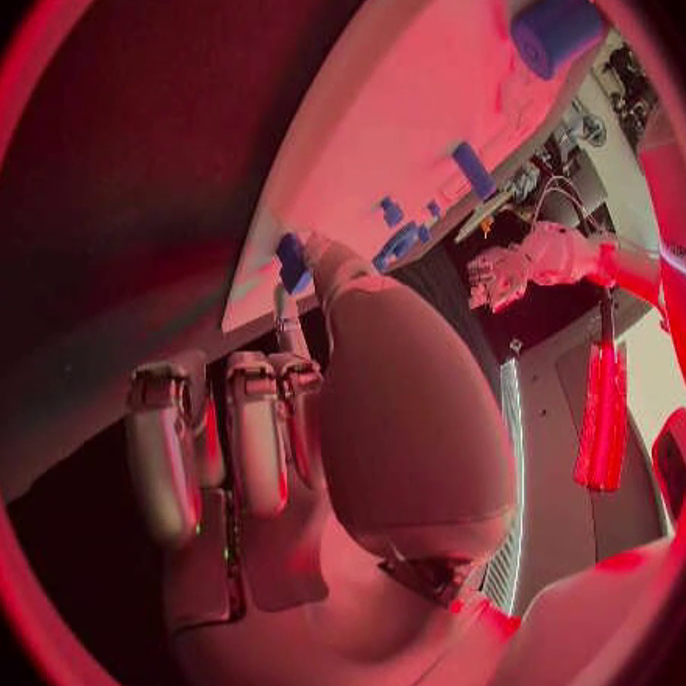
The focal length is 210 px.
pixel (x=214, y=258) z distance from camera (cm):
10.0
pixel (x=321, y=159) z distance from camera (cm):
6.7
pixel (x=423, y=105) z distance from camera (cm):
6.4
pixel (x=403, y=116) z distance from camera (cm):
6.6
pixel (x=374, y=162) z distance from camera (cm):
8.7
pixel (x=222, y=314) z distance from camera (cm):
15.4
